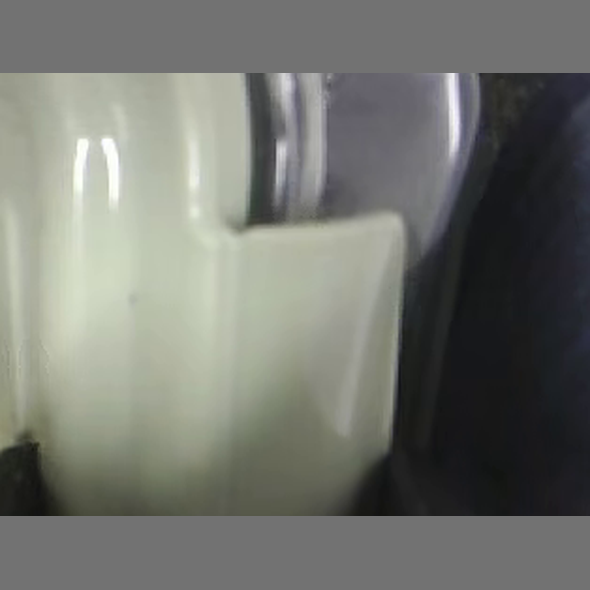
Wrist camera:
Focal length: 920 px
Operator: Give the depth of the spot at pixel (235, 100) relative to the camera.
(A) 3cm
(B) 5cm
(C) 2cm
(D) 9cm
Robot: D
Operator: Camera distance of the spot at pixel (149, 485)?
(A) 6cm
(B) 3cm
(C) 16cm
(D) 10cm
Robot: D
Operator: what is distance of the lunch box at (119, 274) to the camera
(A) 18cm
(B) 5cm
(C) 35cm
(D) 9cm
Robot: D
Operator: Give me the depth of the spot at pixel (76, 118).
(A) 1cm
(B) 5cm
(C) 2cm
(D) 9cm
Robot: D
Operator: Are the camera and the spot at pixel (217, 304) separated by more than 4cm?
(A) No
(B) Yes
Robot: B
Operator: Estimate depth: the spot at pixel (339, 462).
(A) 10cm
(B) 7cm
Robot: A
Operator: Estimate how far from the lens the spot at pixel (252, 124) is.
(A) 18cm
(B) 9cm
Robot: B
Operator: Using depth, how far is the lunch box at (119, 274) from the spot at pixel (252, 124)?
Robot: 2cm
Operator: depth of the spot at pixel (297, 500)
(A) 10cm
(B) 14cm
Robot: A
